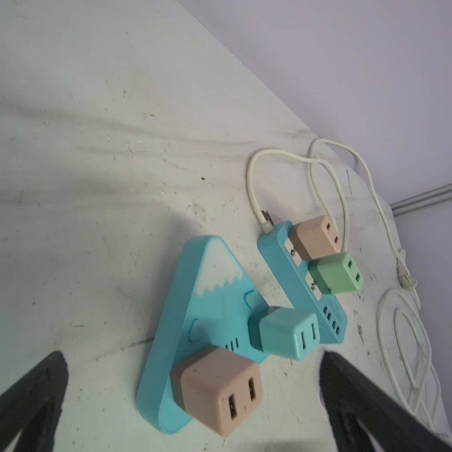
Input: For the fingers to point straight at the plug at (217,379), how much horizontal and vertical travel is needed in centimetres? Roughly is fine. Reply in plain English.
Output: Go 1 cm right and 6 cm down.
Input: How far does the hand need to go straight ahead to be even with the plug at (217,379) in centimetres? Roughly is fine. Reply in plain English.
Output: Estimated 3 cm.
